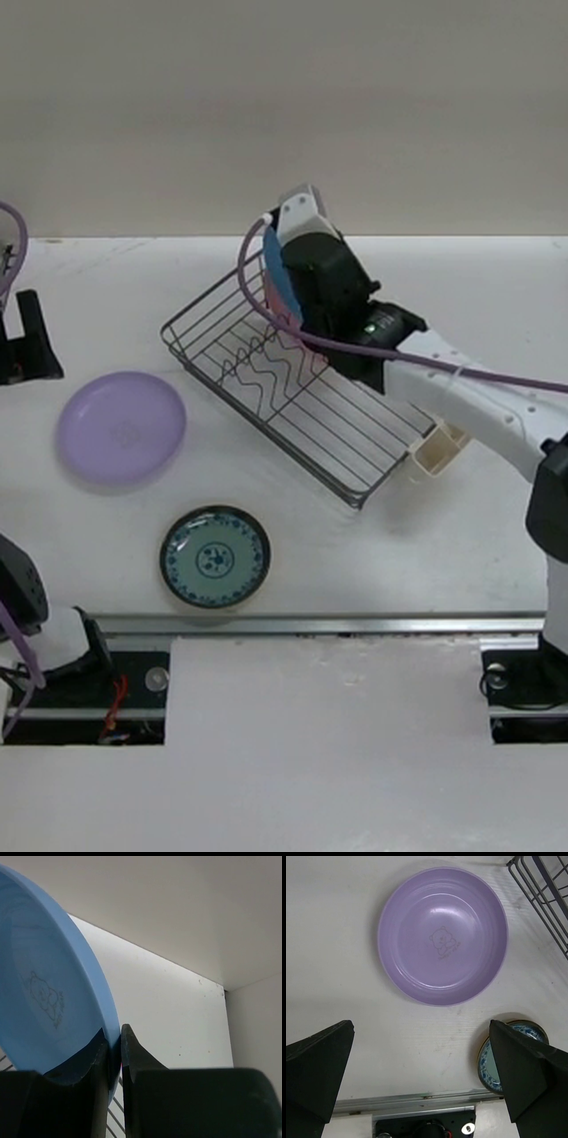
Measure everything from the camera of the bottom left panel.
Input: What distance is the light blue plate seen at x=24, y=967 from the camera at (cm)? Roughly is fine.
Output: 19 cm
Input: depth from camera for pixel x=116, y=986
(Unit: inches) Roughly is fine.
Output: 19 in
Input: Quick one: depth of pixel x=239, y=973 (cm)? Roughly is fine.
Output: 67 cm
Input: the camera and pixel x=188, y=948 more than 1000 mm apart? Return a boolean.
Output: False
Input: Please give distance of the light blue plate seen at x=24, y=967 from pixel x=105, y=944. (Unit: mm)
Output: 329 mm
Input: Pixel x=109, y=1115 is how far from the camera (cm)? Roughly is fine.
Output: 8 cm
